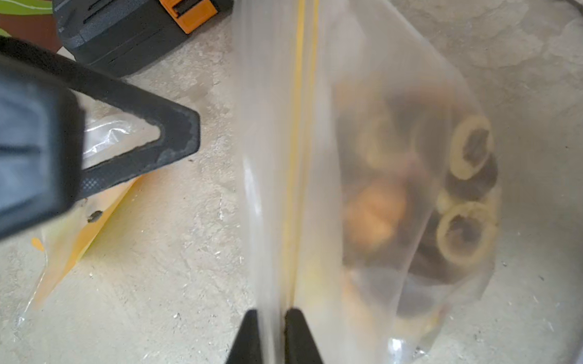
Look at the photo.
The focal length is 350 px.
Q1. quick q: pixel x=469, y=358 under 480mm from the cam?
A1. yep

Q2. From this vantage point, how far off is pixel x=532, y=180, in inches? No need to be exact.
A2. About 9in from the camera.

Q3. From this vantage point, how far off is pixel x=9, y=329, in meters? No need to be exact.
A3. Close to 0.31m.

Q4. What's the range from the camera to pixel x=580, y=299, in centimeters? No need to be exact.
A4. Roughly 20cm from the viewpoint.

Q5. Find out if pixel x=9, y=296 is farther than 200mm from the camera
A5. yep

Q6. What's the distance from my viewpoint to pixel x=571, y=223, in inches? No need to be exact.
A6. 8in, roughly.

